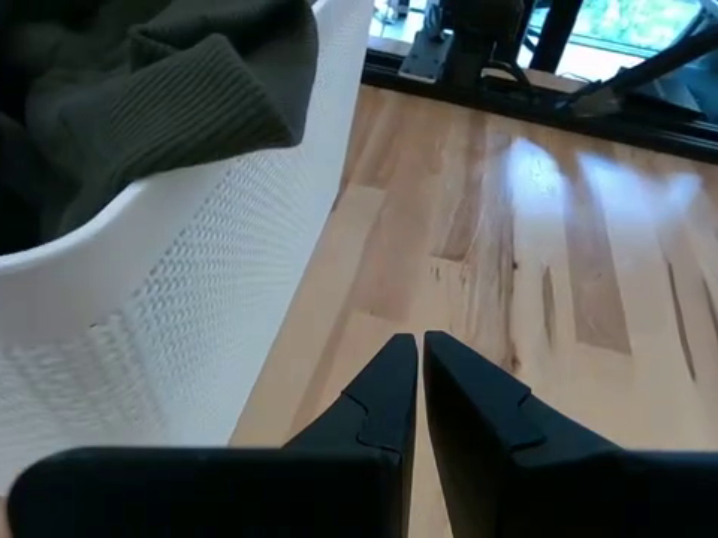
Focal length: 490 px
> Find which of point [470, 383] and point [524, 278] lies farther from the camera.
point [524, 278]
> how far is point [272, 425] from point [380, 323] in real life
[mm] Number only.
112
> Would you say point [272, 425] is behind point [575, 268], depth-wise, from the camera's view?
No
> i need the depth for point [371, 371]
[mm] Number only.
84
> Range to point [380, 323]? [mm] Number only.
367
